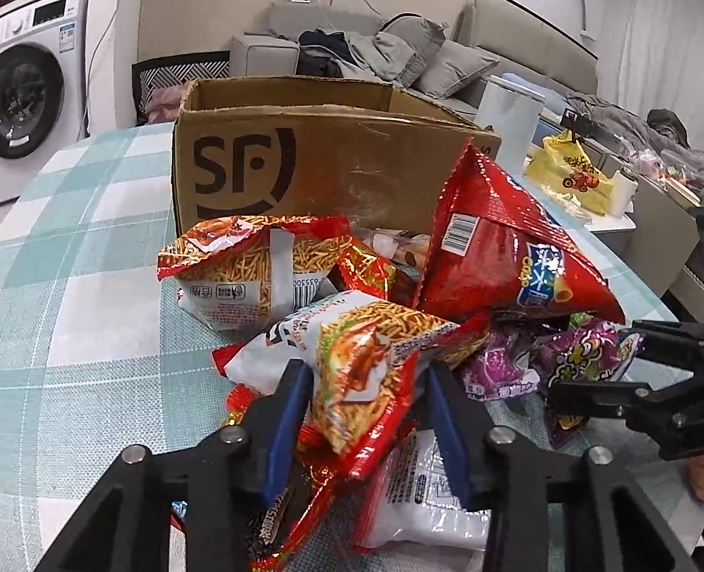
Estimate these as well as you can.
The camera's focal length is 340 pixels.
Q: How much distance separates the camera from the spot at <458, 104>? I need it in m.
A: 1.832 m
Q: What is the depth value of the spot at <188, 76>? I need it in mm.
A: 1713 mm
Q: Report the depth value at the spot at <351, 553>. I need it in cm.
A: 12.9 cm
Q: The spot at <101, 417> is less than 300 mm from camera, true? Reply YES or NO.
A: YES
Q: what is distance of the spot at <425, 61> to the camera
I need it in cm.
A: 171.8 cm
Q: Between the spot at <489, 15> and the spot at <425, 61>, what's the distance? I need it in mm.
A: 1127 mm
